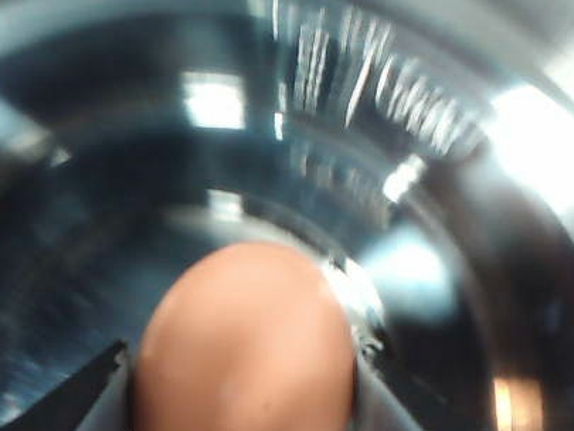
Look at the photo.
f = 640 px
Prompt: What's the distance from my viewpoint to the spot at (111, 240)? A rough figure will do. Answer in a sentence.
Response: The depth at the spot at (111, 240) is 20 cm.

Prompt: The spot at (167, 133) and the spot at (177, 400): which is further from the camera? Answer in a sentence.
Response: Given the spot at (167, 133) and the spot at (177, 400), the farther one from the lens is the spot at (167, 133).

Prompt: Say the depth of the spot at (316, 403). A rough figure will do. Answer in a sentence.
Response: The camera sees the spot at (316, 403) at a depth of 11 cm.

